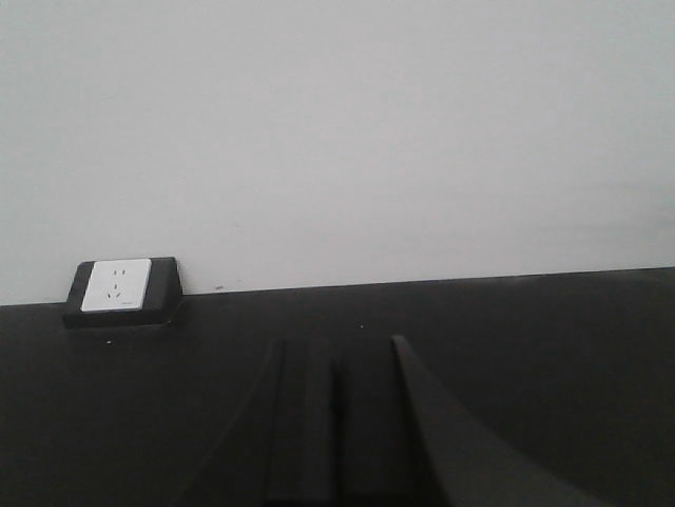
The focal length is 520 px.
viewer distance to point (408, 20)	68.5 cm.
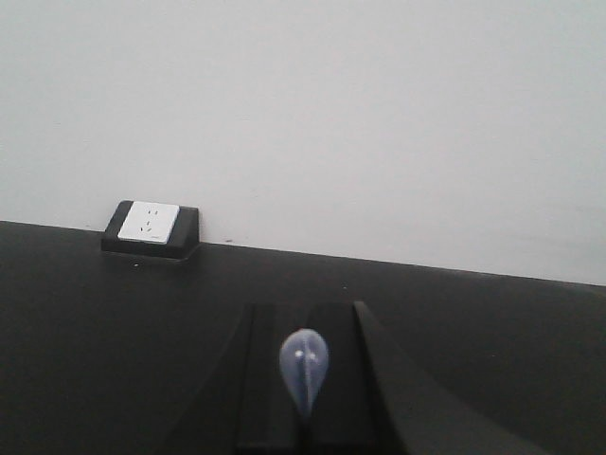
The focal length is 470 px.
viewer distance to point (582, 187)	80.3 cm.
